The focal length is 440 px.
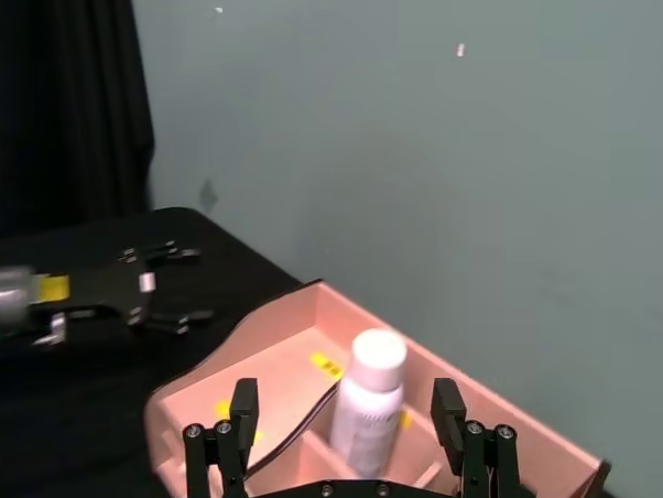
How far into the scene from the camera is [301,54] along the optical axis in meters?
0.584

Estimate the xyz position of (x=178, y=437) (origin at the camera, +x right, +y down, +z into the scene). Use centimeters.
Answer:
(-12.3, 15.2, 34.4)

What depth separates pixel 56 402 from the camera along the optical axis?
0.434 m

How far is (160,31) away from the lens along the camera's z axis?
2.715ft

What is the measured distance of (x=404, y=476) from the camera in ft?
1.095

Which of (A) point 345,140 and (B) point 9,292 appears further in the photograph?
(A) point 345,140

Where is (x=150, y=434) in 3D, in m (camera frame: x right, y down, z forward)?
(-0.151, 0.155, 0.356)

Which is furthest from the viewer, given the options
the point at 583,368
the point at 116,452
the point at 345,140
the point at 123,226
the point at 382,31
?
the point at 123,226

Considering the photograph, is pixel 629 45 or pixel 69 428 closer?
pixel 629 45

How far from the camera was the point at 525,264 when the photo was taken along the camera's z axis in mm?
437

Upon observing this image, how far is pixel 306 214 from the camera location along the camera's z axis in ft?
2.163

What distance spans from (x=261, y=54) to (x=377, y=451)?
56.4cm

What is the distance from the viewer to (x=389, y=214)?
0.546m

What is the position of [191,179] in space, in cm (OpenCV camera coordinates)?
(-29.0, -14.4, 89.2)

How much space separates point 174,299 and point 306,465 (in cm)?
37.4

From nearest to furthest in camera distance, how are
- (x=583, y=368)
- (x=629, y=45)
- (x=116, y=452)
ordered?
1. (x=629, y=45)
2. (x=116, y=452)
3. (x=583, y=368)

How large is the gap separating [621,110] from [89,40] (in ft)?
2.975

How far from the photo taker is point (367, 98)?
0.525m

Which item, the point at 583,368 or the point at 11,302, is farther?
the point at 583,368

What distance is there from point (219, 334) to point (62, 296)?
224mm

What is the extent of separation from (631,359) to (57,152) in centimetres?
106.5

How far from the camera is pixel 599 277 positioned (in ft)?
1.283

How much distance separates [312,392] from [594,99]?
1.124ft
